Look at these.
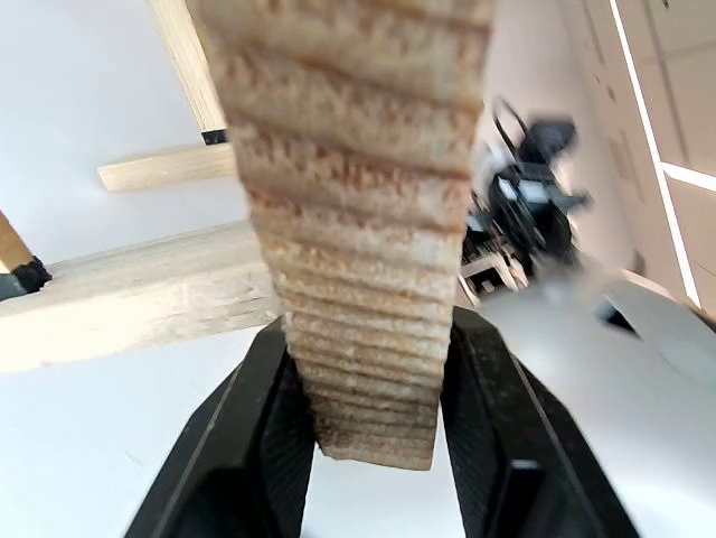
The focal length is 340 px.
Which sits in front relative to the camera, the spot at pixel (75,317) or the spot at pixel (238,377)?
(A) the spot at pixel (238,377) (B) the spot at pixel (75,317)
(A)

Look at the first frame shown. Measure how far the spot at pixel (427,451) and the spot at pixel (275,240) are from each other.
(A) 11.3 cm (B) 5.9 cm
(B)

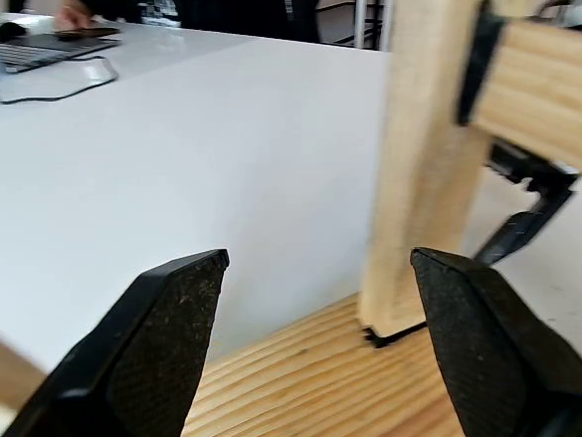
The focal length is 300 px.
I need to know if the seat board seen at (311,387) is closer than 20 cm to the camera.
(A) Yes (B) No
(A)

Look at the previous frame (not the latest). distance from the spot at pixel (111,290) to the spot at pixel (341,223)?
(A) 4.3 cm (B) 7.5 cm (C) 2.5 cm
(B)

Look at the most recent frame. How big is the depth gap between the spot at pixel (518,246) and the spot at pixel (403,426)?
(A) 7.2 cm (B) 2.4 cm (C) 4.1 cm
(C)

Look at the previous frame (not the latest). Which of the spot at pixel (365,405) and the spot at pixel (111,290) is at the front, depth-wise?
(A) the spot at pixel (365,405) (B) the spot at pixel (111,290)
(A)

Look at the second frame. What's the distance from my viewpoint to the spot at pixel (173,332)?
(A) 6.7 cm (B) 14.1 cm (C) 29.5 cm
(A)

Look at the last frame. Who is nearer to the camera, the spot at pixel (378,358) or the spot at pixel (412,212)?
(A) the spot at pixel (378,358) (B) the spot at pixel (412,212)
(B)

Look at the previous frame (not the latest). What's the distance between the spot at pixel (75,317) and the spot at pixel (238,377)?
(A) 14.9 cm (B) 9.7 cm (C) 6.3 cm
(C)

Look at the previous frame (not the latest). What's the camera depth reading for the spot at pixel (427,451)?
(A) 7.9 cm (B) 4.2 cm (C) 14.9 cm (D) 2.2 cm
(A)

